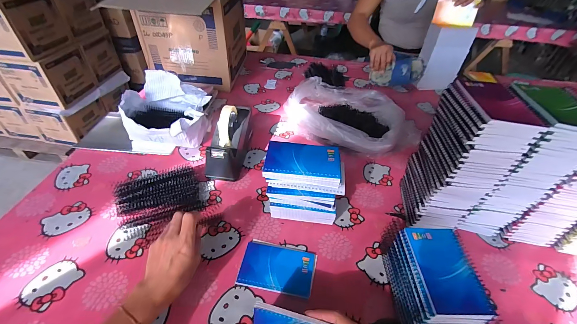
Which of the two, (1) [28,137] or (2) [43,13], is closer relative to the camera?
(2) [43,13]

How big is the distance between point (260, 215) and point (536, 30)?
2602 millimetres

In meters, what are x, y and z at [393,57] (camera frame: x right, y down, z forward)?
(0.359, -0.358, 0.905)

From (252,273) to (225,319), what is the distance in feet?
0.273

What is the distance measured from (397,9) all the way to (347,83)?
39.3cm

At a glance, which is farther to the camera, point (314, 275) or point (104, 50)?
point (104, 50)

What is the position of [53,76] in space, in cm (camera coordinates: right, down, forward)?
(-145.4, -53.1, 163.6)

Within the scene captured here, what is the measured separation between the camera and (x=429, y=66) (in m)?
1.012

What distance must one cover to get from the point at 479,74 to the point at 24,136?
287.4 cm

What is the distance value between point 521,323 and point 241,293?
18.68 inches

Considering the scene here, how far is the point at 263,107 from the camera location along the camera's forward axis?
90.4 centimetres

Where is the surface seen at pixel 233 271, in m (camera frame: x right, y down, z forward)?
(-0.099, 0.200, 0.480)

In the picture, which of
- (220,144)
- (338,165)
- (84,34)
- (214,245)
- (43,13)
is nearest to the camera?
(338,165)

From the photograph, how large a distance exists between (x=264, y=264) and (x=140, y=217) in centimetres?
27.7

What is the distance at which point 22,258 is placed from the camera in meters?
0.485

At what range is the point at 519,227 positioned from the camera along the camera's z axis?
0.537 m

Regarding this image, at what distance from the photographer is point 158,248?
0.407 m

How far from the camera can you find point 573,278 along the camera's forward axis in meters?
0.509

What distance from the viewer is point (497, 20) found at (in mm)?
2098

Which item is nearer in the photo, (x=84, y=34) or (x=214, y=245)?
(x=214, y=245)

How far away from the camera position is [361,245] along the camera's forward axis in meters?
0.534

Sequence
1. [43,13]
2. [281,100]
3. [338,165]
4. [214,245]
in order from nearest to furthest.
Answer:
[338,165] → [214,245] → [281,100] → [43,13]

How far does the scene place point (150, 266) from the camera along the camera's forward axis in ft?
1.329
